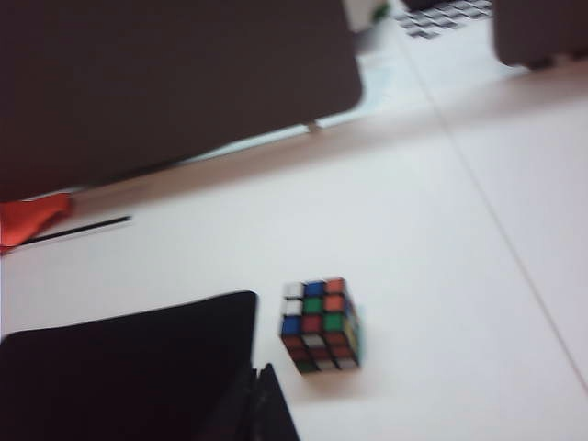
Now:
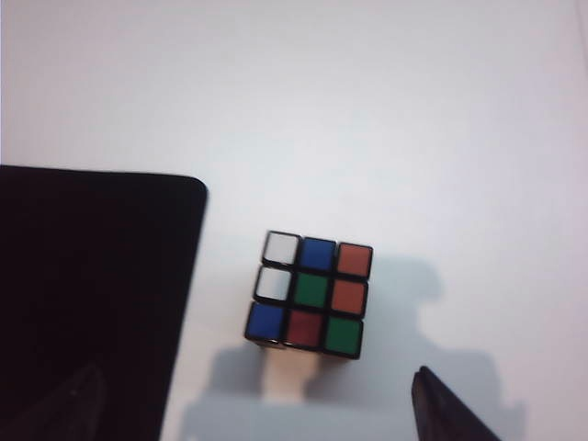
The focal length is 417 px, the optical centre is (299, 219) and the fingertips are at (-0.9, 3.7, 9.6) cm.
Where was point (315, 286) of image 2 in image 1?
[314, 302]
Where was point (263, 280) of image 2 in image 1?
[287, 307]
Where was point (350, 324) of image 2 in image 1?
[336, 316]
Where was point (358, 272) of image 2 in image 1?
[337, 290]
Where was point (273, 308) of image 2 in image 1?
[293, 318]
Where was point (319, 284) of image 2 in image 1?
[316, 301]
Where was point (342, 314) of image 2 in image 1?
[330, 312]
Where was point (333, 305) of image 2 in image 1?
[325, 308]
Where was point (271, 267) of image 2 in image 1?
[290, 300]
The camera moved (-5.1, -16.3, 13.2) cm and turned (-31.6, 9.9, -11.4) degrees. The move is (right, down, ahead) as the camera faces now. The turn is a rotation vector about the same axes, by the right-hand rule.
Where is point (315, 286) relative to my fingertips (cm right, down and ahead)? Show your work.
In image 1: (314, 302)
Lens distortion: small
Without the rotation = (314, 302) rotated by (31.6, -9.9, 11.4) degrees = (246, 59)
Disparity in y = 59 - 286 = -227 px
Pixels from centre = 59 - 219 = -160 px
Depth = (focal length * move down - pixels from centre * move ahead) / disparity = (417 * (-16.3) - (-160) * 13.2) / (-227) = (-6797.1 - (-2112)) / (-227) = -4685.1 / (-227) = 20.6 cm
Right of the camera = (x - centre x) * depth / focal length = (315 - 299) * 20.6 / 417 = 0.8 cm
Down from the camera = (y - centre y) * depth / focal length = (286 - 219) * 20.6 / 417 = 3.3 cm
Offset = (right, down, depth) - fingertips = (0.8, 3.3, 20.6) - (-0.9, 3.7, 9.6) = (1.7, -0.4, 11.0) cm
Between the fingers? no
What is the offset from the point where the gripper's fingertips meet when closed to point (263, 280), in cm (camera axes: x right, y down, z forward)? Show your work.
In image 1: (287, 307)
Lens distortion: small
Without the rotation = (287, 307) rotated by (31.6, -9.9, 11.4) degrees = (216, 58)
Disparity in y = 58 - 280 = -222 px
Pixels from centre = 58 - 219 = -161 px
Depth = (focal length * move down - pixels from centre * move ahead) / disparity = (417 * (-16.3) - (-161) * 13.2) / (-222) = (-6797.1 - (-2125.2)) / (-222) = -4671.9 / (-222) = 21.0 cm
Right of the camera = (x - centre x) * depth / focal length = (263 - 299) * 21.0 / 417 = -1.8 cm
Down from the camera = (y - centre y) * depth / focal length = (280 - 219) * 21.0 / 417 = 3.1 cm
Offset = (right, down, depth) - fingertips = (-1.8, 3.1, 21.0) - (-0.9, 3.7, 9.6) = (-0.9, -0.6, 11.4) cm
Between the fingers? no
